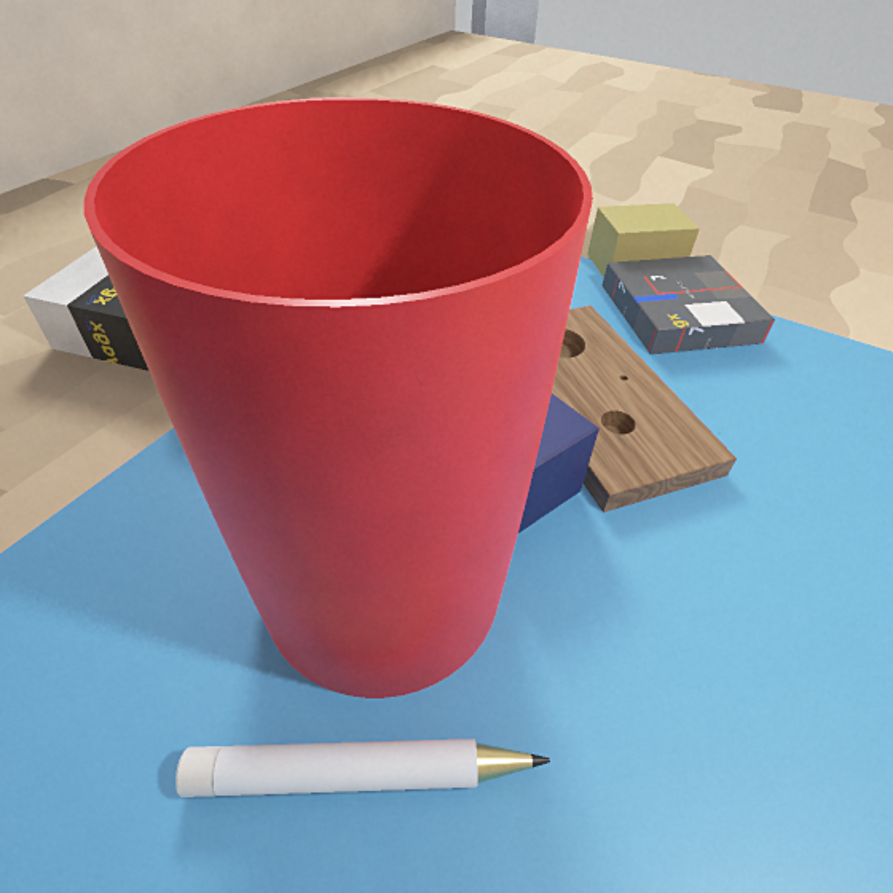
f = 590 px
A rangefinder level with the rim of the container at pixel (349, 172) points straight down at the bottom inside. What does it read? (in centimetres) 17.1
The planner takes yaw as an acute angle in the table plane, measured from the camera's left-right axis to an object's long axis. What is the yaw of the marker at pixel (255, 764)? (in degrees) 2
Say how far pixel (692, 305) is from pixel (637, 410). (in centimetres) 11.4
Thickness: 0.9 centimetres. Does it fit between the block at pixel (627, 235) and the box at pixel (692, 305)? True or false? false
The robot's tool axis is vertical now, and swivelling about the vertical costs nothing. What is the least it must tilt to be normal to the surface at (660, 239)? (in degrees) 89
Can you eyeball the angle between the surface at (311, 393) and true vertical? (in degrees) 0
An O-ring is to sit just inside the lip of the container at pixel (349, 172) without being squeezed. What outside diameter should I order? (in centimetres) 10.8
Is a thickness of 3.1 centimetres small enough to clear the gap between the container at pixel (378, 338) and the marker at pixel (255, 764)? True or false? false
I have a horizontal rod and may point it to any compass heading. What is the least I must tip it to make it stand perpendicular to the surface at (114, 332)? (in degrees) 0
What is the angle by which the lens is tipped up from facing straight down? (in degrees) 44
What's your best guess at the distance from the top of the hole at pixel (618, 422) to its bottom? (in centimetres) 1.2
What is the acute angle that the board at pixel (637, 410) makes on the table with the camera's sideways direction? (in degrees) 70
